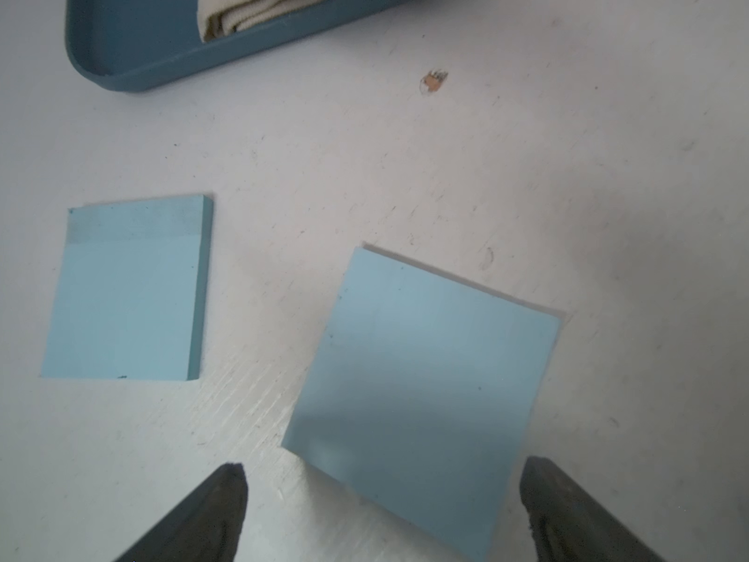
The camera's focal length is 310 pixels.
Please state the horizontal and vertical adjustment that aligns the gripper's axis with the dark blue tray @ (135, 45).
left: 13 cm / up: 13 cm

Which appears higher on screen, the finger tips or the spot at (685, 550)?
the finger tips

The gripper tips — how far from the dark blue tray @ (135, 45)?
around 24 cm

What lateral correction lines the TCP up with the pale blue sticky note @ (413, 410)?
right: 2 cm

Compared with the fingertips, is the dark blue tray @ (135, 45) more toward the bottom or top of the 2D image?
top

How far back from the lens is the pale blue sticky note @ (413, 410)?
around 12 cm

